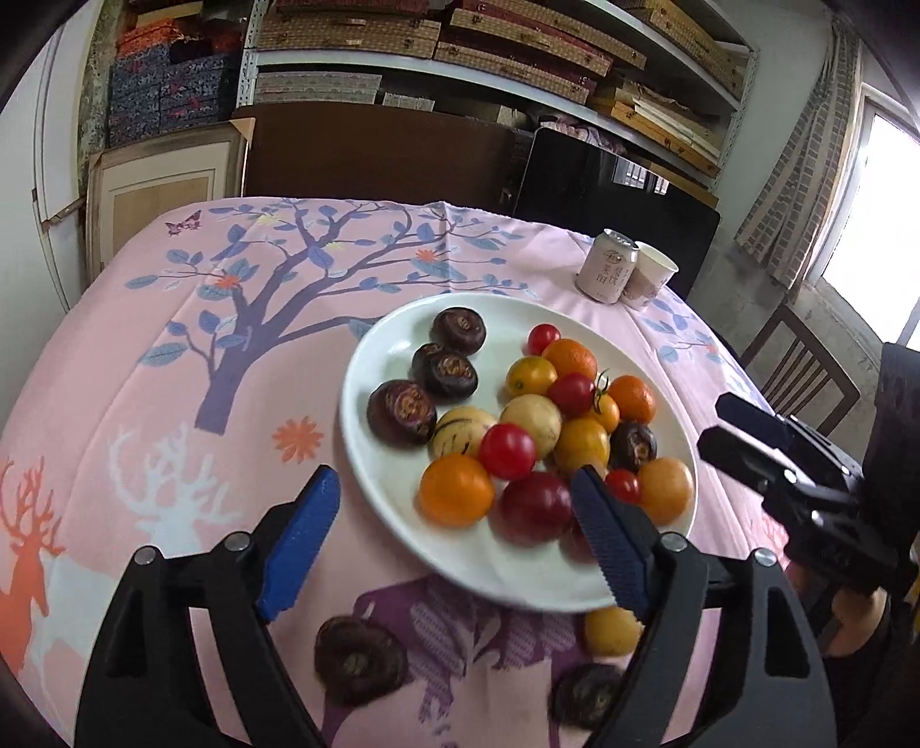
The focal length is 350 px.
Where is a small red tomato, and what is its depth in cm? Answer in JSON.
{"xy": [506, 447], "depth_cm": 16.8}
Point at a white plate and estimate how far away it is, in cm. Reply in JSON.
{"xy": [541, 577], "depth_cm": 16.4}
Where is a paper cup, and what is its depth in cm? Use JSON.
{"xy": [653, 271], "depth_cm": 40.9}
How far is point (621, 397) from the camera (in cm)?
24.6
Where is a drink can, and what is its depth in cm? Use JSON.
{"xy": [608, 266], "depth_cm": 40.8}
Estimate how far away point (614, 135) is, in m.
1.044
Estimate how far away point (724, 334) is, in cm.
127.0
